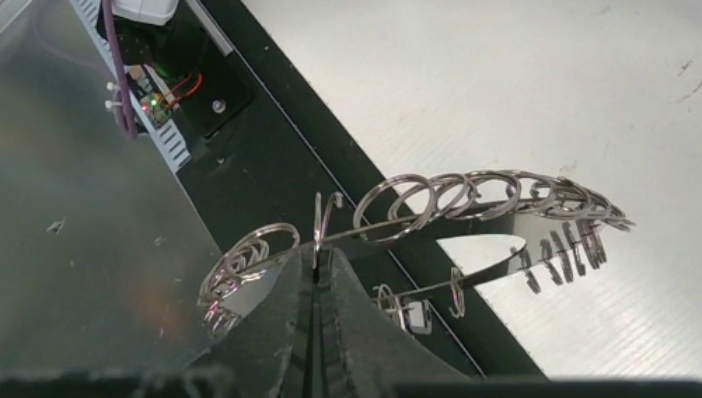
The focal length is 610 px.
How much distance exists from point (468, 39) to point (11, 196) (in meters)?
0.54

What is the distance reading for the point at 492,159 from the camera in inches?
19.89

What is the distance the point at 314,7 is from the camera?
60.2 centimetres

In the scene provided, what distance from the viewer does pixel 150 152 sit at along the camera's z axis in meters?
0.63

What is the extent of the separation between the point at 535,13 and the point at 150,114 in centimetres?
39.9

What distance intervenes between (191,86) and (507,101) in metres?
0.32

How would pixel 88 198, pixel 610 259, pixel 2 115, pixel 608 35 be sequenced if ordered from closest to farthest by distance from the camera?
pixel 610 259 < pixel 608 35 < pixel 88 198 < pixel 2 115

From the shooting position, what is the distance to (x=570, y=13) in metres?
0.51

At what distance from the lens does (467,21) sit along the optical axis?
0.54m

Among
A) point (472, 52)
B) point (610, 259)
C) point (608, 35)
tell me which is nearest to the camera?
point (610, 259)

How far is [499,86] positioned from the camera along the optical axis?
517 mm

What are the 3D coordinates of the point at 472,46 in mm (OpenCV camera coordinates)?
(107, -134, 534)

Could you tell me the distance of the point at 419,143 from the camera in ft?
1.74

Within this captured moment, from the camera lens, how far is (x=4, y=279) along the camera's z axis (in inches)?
26.21

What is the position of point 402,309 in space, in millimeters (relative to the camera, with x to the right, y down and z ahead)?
(42, 89, 498)

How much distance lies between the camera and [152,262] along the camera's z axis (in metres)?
0.60

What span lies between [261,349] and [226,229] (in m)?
0.50

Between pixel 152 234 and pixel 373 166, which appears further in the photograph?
pixel 152 234

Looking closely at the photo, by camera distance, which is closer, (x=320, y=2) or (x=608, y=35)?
(x=608, y=35)

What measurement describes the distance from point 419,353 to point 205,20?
0.63m

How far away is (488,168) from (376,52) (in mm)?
156

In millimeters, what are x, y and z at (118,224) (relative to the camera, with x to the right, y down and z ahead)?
(-245, 27, 626)

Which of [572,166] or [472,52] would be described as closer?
[572,166]
